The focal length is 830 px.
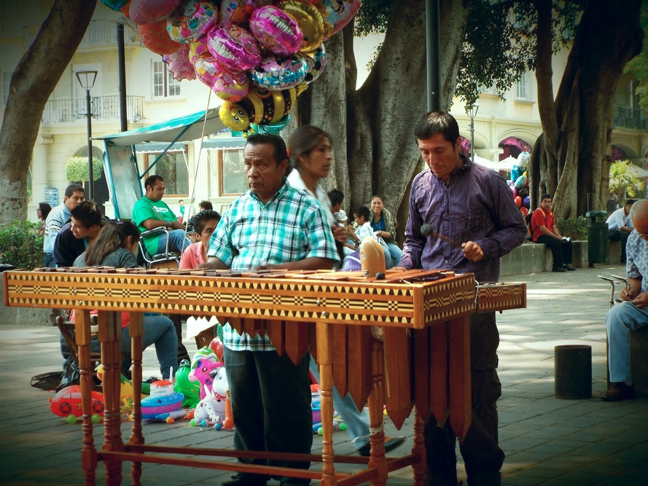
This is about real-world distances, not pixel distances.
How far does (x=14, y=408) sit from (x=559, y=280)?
465 inches

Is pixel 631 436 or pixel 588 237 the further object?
pixel 588 237

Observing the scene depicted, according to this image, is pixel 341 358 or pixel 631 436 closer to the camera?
pixel 341 358

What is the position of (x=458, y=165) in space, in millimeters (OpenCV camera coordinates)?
(707, -405, 4362)

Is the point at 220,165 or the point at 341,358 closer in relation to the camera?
the point at 341,358

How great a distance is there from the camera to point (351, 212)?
1178 cm

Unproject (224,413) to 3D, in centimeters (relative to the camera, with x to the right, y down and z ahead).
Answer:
(-71, 122, 595)

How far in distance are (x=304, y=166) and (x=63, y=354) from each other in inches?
129

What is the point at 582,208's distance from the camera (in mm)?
21433

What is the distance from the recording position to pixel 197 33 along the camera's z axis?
6293 mm

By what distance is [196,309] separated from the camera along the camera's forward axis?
3982mm

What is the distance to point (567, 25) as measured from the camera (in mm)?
21494

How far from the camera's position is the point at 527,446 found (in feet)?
17.2

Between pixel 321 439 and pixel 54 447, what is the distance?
1771 millimetres

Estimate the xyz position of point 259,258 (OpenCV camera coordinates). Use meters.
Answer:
(-0.34, 0.08, 4.39)

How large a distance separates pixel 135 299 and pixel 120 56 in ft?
41.3

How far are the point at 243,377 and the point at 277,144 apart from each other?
1.25 m

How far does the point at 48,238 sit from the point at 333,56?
4555 millimetres

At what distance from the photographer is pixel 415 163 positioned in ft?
39.9

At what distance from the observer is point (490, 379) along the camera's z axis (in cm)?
416

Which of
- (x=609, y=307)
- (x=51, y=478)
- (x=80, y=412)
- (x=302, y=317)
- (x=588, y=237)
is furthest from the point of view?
(x=588, y=237)

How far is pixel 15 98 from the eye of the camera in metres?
13.2

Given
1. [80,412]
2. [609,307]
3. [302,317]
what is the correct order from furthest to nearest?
[609,307], [80,412], [302,317]
